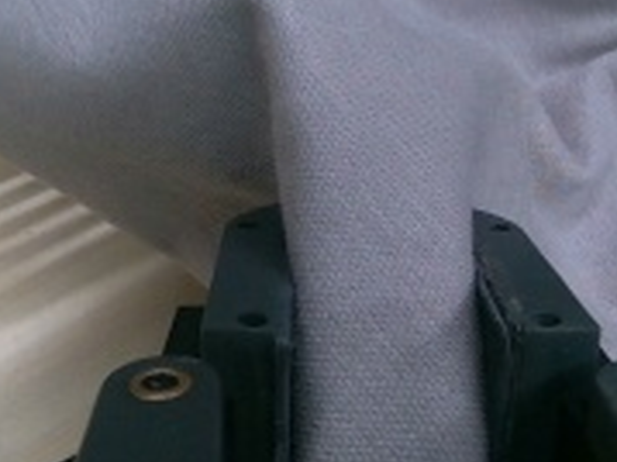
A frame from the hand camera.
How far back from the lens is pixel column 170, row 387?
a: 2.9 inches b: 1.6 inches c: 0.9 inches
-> a
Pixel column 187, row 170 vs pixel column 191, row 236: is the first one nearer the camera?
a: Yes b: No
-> a
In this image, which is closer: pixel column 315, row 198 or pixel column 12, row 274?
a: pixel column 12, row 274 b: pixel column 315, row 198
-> b
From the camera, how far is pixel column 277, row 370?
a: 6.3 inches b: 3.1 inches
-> b
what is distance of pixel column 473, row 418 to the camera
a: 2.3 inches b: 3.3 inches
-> b
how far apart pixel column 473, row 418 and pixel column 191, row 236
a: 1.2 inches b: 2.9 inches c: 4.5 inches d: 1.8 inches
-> b
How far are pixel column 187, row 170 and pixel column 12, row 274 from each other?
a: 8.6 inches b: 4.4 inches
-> b
